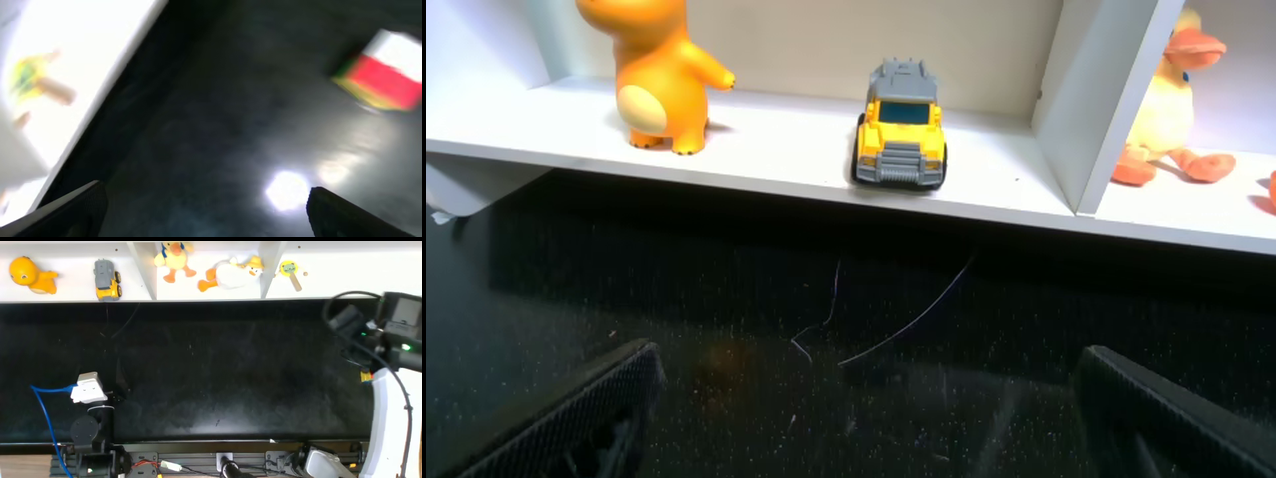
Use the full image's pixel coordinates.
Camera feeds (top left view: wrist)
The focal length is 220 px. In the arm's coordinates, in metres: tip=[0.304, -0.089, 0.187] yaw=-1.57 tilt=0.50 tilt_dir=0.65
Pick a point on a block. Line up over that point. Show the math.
Block: at (386, 75)
Spot straight below the gripper: (257, 131)
Offset right in the picture ≈ 0.114 m
Offset up in the picture ≈ 0.065 m
Picture right, in the arm's axes = (cos(yaw), sin(yaw)) = (cos(-1.57), sin(-1.57)) = (0.001, -1.000)
Picture up, in the arm's axes = (-sin(yaw), cos(yaw)) = (1.000, 0.001)
Move = offset right × picture right + offset up × picture up = 0.114 × (0.001, -1.000) + 0.065 × (1.000, 0.001) = (0.065, -0.114) m
Target = tip + move = (0.304, -0.089) + (0.065, -0.114) = (0.369, -0.203) m
Length of the move = √(0.065² + (-0.114)²) = 0.131 m
Lined up to begin with (within 0.02 m)? 0.131 ≥ 0.02, so no
